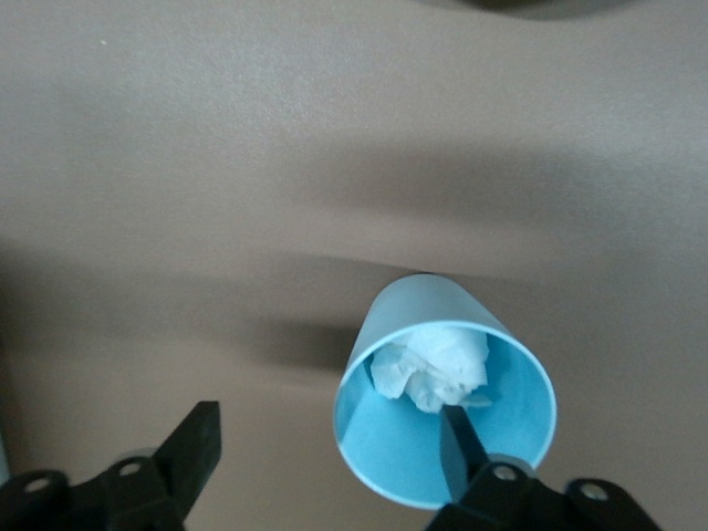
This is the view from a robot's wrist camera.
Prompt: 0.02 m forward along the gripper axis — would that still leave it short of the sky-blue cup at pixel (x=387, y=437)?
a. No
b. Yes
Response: a

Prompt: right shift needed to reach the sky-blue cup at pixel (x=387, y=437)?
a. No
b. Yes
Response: b

